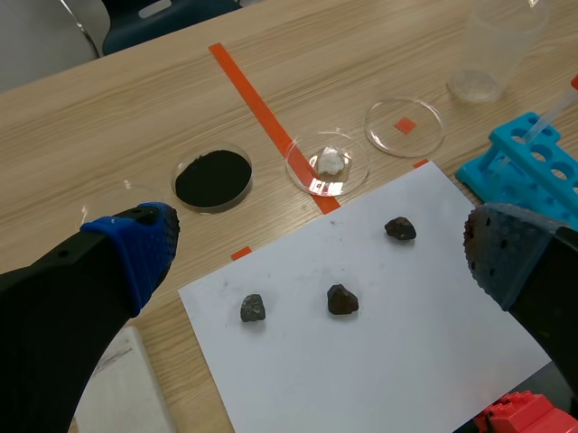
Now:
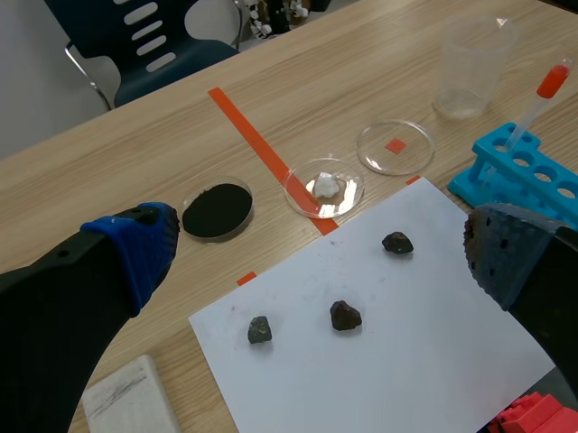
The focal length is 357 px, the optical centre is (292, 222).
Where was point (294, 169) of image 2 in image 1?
[298, 140]
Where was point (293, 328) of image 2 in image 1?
[287, 309]
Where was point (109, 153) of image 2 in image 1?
[98, 106]
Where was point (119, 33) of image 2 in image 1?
out of view
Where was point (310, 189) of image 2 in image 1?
[313, 164]
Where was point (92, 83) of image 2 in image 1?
[79, 24]
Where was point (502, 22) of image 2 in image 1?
[534, 1]
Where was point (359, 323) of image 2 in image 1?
[356, 308]
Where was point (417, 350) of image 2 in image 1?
[412, 339]
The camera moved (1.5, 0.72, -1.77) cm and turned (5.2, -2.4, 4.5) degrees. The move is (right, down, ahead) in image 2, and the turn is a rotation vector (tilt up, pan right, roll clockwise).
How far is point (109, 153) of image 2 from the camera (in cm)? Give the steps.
Same point in image 1: (98, 106)
Lens distortion: small
With the camera's turn undone = (98, 106) rotated by (-5.2, 2.4, -4.5) degrees = (114, 157)
Parallax in x = 114 - 109 = 5 px, too small to triangulate
Depth by eye ≈ 49.6 cm
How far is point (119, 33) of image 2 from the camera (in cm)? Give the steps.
Same point in image 1: out of view, so can't triangulate
Depth by eye ≈ 103.5 cm
